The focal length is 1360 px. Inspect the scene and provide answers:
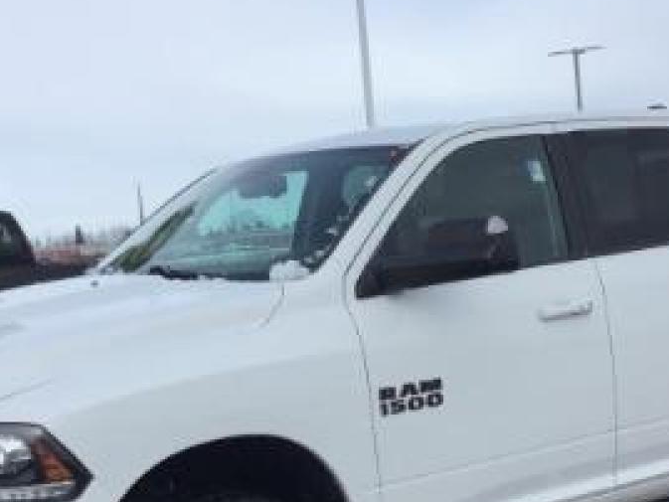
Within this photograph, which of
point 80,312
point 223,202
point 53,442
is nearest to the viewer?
point 53,442

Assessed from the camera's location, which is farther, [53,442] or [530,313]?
[530,313]

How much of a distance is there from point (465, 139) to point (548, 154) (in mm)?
378

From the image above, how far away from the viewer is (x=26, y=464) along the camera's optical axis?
12.0 ft

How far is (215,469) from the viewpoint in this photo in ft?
13.4

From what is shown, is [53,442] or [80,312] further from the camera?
[80,312]

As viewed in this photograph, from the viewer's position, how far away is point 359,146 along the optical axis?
5046mm

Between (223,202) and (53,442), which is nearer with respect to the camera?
(53,442)

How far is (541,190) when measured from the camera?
499 cm

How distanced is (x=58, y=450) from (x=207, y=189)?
7.06 feet

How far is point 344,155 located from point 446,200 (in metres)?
0.48

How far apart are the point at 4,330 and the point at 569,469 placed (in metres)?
2.00

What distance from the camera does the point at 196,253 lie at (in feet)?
16.7

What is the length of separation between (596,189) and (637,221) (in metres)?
0.22

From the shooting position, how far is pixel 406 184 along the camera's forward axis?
4644 mm

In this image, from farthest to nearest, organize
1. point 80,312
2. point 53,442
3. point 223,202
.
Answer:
point 223,202 > point 80,312 > point 53,442

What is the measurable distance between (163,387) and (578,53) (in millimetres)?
30276

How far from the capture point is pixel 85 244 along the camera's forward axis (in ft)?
132

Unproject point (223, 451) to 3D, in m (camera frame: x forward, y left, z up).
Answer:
(4.06, 0.33, -0.60)

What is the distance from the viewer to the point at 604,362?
482 cm

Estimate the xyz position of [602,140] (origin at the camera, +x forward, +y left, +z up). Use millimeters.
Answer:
(5264, -1040, 427)

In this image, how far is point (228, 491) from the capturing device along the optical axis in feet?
13.3

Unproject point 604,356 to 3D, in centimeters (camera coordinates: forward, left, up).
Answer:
(482, -97, -38)
